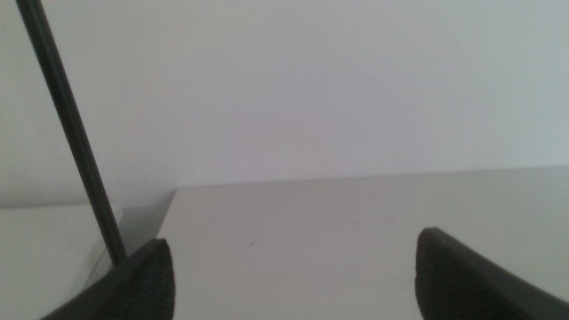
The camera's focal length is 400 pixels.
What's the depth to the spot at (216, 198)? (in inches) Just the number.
26.8
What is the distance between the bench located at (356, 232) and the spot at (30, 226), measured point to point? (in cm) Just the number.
51.2
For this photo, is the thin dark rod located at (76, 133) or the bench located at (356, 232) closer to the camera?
thin dark rod
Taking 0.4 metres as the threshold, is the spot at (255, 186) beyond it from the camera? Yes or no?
yes
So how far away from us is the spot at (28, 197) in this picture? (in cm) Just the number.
72.6
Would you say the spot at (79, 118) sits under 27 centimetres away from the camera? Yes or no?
no
